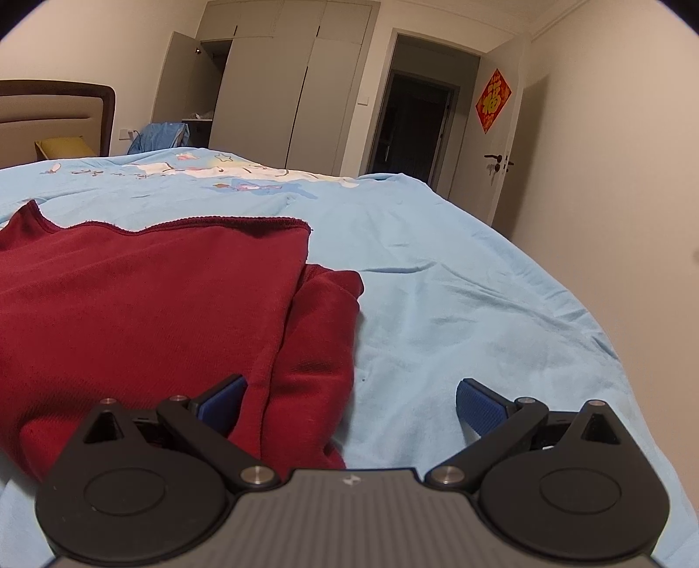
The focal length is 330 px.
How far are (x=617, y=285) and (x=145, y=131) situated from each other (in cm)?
353.4

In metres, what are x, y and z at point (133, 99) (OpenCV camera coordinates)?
(-1.877, -1.721, 1.817)

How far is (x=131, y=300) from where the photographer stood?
0.15 metres

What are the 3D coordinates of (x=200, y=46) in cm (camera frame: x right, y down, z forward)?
(-158.8, -263.0, 222.0)

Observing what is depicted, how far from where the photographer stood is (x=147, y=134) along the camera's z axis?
208.4cm

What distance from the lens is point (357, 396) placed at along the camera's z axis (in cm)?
15.0

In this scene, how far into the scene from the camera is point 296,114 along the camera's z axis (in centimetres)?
248.6

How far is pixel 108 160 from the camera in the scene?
0.95 metres

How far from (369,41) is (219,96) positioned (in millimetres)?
1480

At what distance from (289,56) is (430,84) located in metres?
2.02

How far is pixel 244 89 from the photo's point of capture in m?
2.38

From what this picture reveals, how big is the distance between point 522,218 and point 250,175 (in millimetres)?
2011

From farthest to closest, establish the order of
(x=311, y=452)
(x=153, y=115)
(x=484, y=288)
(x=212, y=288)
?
(x=153, y=115) → (x=484, y=288) → (x=212, y=288) → (x=311, y=452)

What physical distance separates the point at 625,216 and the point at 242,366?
1.75m

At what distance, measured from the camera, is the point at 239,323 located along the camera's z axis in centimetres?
14.9

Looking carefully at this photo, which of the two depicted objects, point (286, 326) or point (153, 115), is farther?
point (153, 115)

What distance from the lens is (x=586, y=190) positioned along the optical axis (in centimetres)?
144.3

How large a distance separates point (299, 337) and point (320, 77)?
2989mm

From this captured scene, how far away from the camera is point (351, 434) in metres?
0.13

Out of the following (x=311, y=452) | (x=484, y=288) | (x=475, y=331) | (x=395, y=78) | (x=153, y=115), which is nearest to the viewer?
(x=311, y=452)

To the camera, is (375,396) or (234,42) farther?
(234,42)

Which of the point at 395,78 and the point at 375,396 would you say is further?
the point at 395,78

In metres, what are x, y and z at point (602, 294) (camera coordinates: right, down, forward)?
(1.256, -0.045, 1.283)
